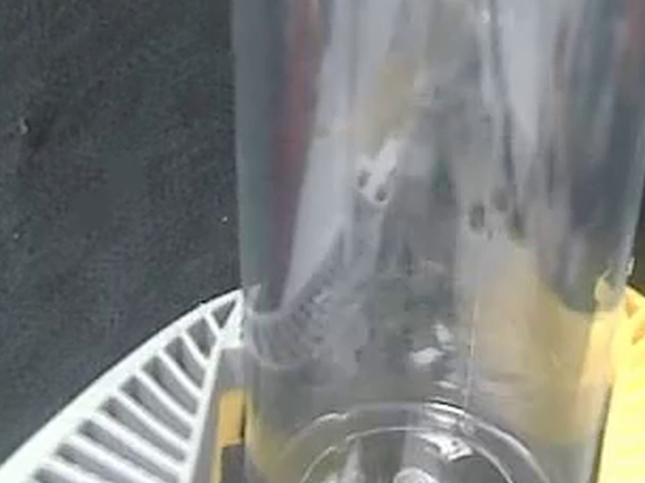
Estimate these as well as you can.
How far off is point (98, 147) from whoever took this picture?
193 mm
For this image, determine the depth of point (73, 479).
97 mm
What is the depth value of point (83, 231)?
196 mm
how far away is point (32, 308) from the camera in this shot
200 mm
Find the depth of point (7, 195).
199 mm
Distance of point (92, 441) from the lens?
102 mm
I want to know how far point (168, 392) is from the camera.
109 mm
